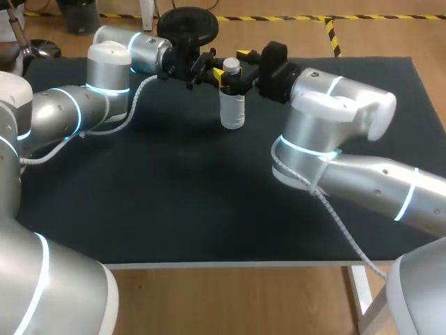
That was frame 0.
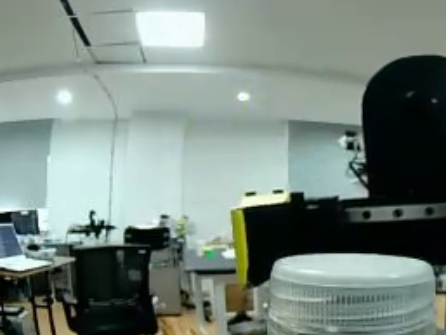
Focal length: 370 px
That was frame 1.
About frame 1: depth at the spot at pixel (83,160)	344cm
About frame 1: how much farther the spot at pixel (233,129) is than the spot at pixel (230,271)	224cm
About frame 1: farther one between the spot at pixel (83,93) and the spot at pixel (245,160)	the spot at pixel (245,160)
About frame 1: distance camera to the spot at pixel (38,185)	339cm
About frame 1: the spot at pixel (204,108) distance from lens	340cm
